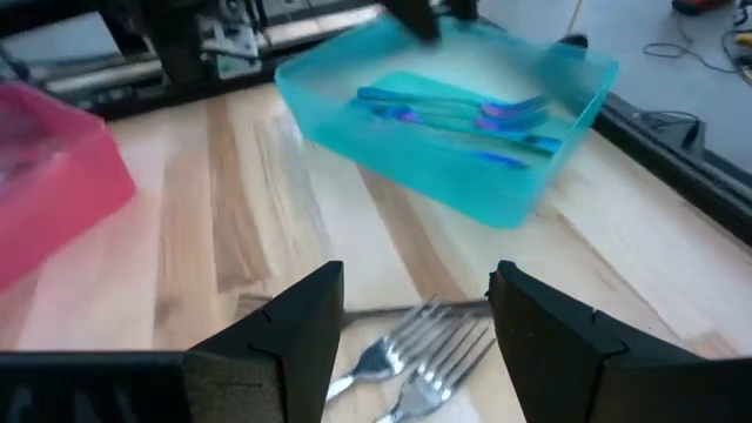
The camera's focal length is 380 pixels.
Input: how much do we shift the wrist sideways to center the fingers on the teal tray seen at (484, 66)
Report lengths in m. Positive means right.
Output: +0.104
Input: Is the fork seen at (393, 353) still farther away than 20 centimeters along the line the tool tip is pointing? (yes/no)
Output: no
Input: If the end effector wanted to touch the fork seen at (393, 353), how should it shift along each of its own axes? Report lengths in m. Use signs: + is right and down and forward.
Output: -0.003, +0.106, +0.093
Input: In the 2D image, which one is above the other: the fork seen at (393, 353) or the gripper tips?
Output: the gripper tips
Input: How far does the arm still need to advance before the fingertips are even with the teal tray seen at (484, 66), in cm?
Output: 35.2
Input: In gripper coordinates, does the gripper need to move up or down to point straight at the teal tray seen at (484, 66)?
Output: up
